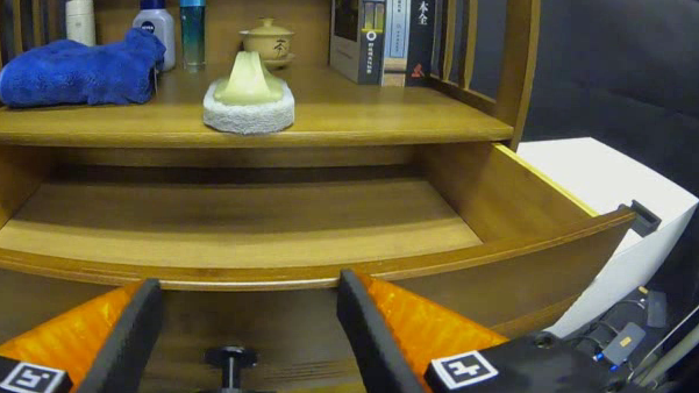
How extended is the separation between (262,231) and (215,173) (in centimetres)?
13.8

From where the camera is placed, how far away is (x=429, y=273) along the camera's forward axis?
0.549 feet

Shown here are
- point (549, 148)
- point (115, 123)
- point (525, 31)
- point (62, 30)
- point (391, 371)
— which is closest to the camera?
point (391, 371)

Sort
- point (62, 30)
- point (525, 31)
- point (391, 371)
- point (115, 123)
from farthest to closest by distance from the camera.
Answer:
1. point (62, 30)
2. point (525, 31)
3. point (115, 123)
4. point (391, 371)

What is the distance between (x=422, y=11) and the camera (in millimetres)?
444

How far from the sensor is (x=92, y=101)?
1.000ft

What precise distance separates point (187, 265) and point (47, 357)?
0.246 m

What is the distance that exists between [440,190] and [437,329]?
1.234 ft

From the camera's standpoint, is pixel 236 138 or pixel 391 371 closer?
pixel 391 371

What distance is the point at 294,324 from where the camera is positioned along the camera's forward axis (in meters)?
0.161

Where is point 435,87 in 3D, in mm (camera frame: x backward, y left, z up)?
(-491, -123, 161)

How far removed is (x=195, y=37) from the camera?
47.7cm

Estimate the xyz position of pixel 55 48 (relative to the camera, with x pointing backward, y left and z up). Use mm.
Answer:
(-312, 336, 190)

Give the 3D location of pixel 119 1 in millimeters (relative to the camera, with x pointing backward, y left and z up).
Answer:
(-455, 361, 359)

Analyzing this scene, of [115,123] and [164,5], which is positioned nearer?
[115,123]

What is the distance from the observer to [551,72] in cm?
103.9

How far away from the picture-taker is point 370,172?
0.510 m

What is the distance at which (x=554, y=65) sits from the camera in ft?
3.365

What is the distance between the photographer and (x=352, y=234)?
385mm

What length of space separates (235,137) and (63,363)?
238 mm

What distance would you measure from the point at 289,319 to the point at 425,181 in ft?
1.219

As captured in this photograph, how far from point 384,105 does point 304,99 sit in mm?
87

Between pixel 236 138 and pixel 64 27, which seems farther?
pixel 64 27
